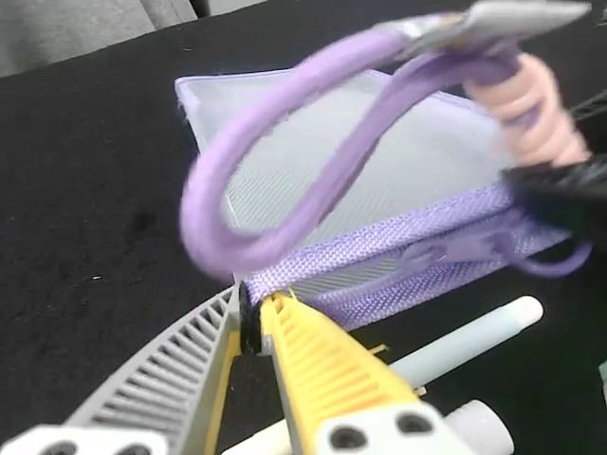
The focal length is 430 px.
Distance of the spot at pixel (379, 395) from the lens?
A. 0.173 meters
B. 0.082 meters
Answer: B
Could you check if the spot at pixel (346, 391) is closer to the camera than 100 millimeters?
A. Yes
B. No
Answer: A
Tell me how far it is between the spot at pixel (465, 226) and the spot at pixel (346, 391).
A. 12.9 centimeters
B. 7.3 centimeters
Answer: B
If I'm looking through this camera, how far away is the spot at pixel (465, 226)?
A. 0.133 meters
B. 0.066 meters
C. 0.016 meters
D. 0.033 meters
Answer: A
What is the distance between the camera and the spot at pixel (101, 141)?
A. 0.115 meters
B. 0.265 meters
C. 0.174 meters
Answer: B
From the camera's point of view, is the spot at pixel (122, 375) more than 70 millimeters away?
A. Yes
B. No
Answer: A
